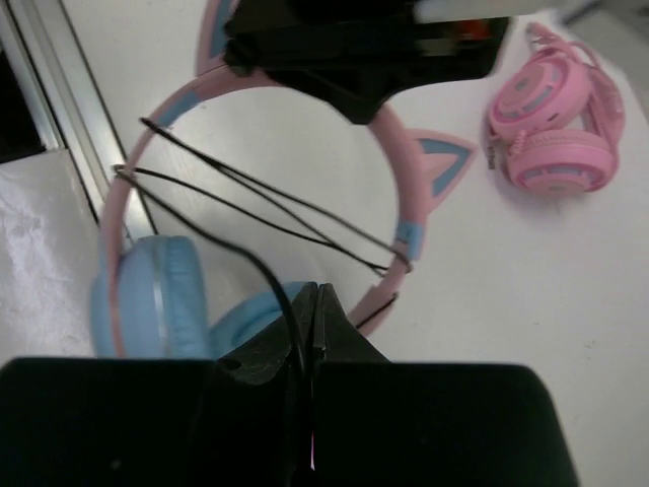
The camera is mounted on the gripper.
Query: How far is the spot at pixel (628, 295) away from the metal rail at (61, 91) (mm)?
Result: 689 mm
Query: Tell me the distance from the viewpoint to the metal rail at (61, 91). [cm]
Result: 35.7 cm
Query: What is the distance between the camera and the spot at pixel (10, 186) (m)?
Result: 0.320 m
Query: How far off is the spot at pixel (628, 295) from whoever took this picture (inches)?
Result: 20.5 in
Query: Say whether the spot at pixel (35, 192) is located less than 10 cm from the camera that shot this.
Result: No
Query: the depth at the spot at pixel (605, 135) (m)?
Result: 0.476 m
